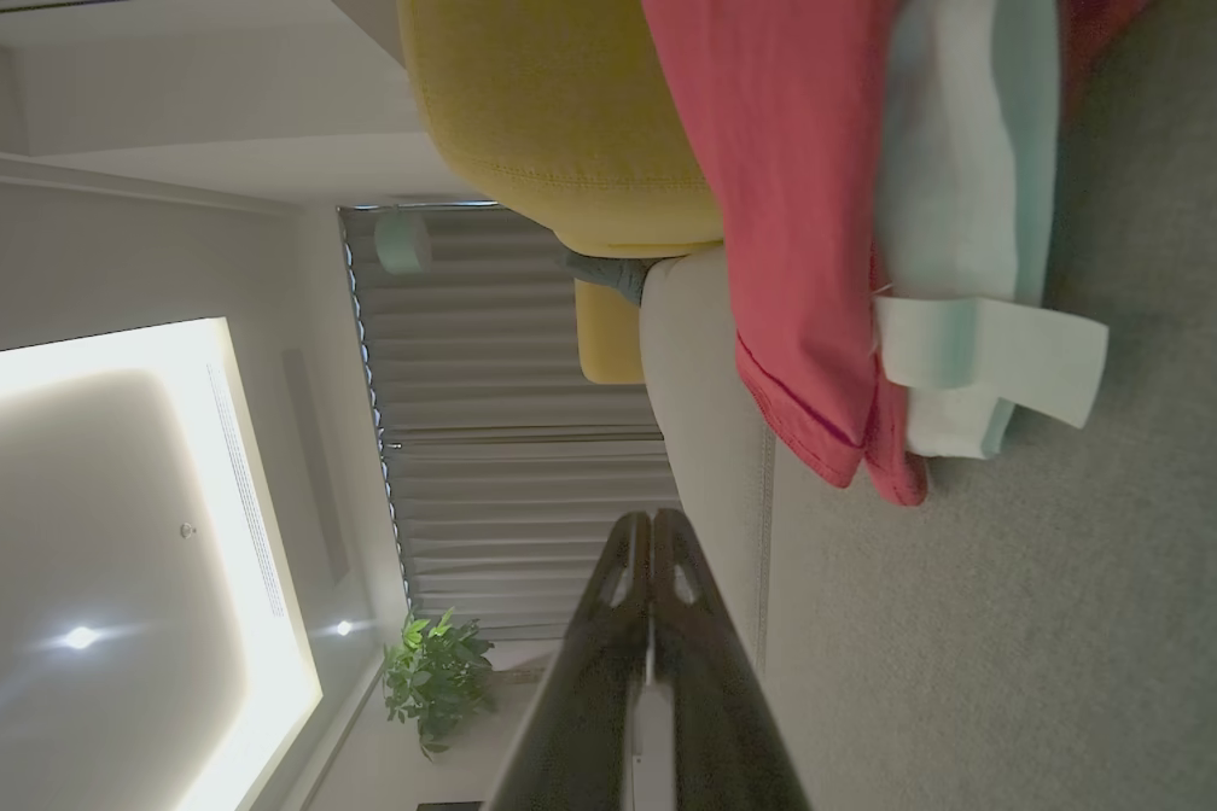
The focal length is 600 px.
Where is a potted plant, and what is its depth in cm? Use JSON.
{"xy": [434, 665], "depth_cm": 355.2}
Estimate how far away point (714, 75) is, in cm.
17.3
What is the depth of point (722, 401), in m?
0.749
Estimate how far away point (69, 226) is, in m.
2.000
